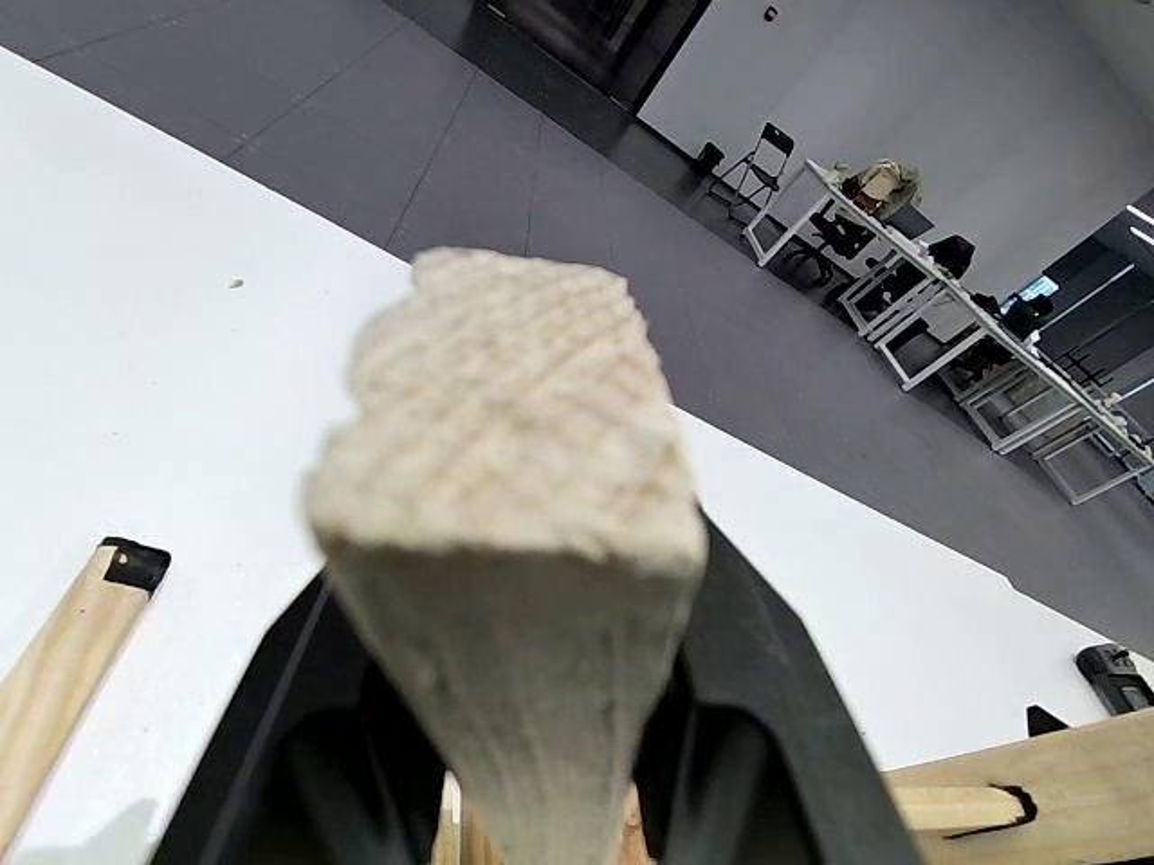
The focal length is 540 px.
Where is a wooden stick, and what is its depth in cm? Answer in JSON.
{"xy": [502, 509], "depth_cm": 4.6}
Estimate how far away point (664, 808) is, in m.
0.07
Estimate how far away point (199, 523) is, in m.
0.23
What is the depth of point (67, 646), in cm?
17.7
